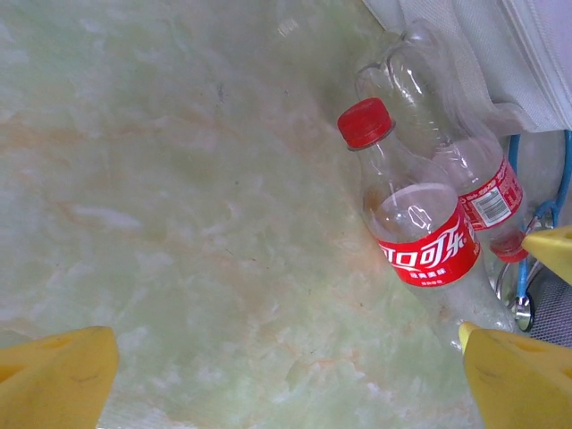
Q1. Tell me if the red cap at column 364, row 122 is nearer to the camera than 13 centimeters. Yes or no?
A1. No

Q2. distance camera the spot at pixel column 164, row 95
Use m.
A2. The camera is 0.177 meters from the spot at pixel column 164, row 95.

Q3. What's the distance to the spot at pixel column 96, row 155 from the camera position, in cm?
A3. I'd say 16.2 centimeters.

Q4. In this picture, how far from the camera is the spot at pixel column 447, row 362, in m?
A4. Roughly 0.337 meters.

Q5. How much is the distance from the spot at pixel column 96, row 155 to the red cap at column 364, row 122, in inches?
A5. They're about 5.6 inches apart.

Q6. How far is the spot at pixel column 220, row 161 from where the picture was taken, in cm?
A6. 19.6 centimeters.

